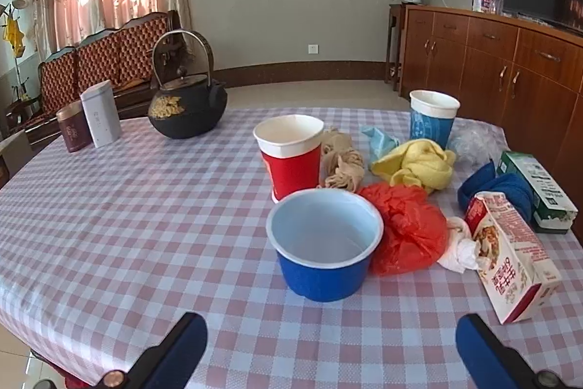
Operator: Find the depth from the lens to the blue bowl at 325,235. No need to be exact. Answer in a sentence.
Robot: Its depth is about 10 inches.
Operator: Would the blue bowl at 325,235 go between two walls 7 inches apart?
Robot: yes
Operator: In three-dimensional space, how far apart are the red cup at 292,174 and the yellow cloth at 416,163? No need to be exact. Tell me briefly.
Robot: approx 5 inches
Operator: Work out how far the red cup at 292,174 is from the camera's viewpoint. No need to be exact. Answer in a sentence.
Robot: That's 11 inches.
